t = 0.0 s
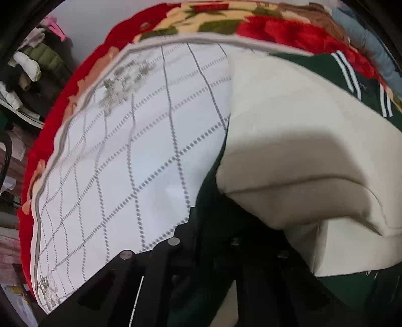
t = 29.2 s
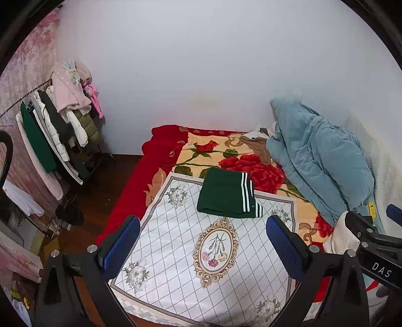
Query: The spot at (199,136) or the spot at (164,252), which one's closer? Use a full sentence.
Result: Of the spot at (164,252) and the spot at (199,136), the camera is closer to the spot at (164,252).
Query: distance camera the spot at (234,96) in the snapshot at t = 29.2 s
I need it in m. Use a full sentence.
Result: Looking through the camera, the spot at (234,96) in the snapshot at t = 29.2 s is about 1.172 m away.
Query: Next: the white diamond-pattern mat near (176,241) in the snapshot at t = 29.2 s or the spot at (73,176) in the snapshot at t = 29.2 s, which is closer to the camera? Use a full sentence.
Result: Looking at the white diamond-pattern mat near (176,241) in the snapshot at t = 29.2 s and the spot at (73,176) in the snapshot at t = 29.2 s, the camera sits closer to the white diamond-pattern mat near (176,241) in the snapshot at t = 29.2 s.
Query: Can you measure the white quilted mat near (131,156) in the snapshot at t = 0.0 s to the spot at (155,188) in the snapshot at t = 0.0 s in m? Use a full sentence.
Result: The 3D distance between the white quilted mat near (131,156) in the snapshot at t = 0.0 s and the spot at (155,188) in the snapshot at t = 0.0 s comes to 0.063 m.
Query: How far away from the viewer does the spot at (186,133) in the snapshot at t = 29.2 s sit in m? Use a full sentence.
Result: The spot at (186,133) in the snapshot at t = 29.2 s appears at a camera distance of 1.402 m.
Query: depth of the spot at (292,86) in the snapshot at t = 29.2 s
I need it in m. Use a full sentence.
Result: As far as I can tell, the spot at (292,86) in the snapshot at t = 29.2 s is 0.982 m from the camera.
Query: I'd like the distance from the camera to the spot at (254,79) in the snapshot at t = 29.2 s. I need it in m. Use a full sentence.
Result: The distance between the lens and the spot at (254,79) in the snapshot at t = 29.2 s is 1.030 m.
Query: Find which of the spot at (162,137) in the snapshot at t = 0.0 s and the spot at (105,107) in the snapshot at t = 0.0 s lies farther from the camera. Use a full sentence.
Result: Between the spot at (162,137) in the snapshot at t = 0.0 s and the spot at (105,107) in the snapshot at t = 0.0 s, the one lying at greater depth is the spot at (105,107) in the snapshot at t = 0.0 s.
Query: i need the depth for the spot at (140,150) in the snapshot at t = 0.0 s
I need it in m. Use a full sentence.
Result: The camera is separated from the spot at (140,150) in the snapshot at t = 0.0 s by 0.195 m.
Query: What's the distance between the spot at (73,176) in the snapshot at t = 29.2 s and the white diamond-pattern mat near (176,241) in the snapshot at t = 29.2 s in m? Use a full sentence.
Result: The actual distance between the spot at (73,176) in the snapshot at t = 29.2 s and the white diamond-pattern mat near (176,241) in the snapshot at t = 29.2 s is close to 1.183 m.
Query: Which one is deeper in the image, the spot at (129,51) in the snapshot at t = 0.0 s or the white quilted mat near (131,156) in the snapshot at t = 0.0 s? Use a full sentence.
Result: Ranking the white quilted mat near (131,156) in the snapshot at t = 0.0 s and the spot at (129,51) in the snapshot at t = 0.0 s by depth, the farther comes out as the spot at (129,51) in the snapshot at t = 0.0 s.
